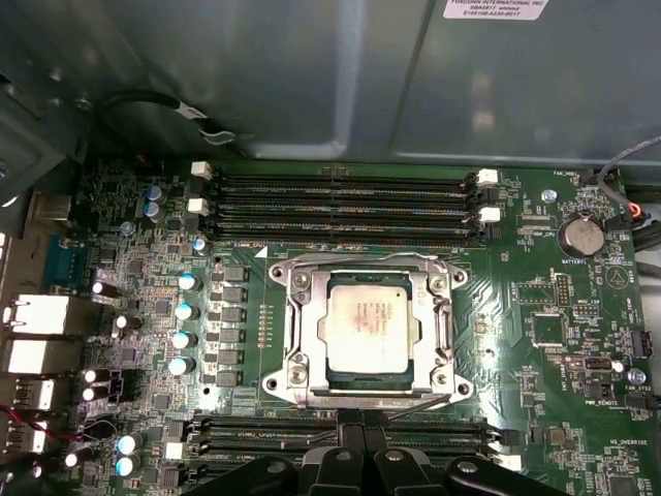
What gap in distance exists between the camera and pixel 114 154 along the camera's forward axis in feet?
0.73

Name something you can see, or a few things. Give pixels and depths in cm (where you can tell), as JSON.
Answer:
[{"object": "thin lever wire", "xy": [430, 404]}, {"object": "cpu cover", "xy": [305, 340], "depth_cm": 20.0}]

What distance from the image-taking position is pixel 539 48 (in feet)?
0.46

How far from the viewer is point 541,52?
143 millimetres

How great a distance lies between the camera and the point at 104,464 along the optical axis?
0.19 meters

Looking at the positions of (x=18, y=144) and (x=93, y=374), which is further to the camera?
(x=93, y=374)

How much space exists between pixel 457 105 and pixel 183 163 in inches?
5.76

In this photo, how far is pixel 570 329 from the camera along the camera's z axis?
0.21 metres

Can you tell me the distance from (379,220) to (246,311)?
0.275 ft

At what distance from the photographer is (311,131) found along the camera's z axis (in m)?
0.21

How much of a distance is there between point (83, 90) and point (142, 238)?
77mm

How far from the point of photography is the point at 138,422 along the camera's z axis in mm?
196

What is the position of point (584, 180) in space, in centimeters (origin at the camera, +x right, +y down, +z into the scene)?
(14.0, -4.0, 22.3)

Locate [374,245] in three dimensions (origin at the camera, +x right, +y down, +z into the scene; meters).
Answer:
(0.023, -0.004, 0.216)

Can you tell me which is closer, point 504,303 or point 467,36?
point 467,36

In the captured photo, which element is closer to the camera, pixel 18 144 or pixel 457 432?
pixel 18 144

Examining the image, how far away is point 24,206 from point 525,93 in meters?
0.23

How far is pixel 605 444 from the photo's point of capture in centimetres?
19.6
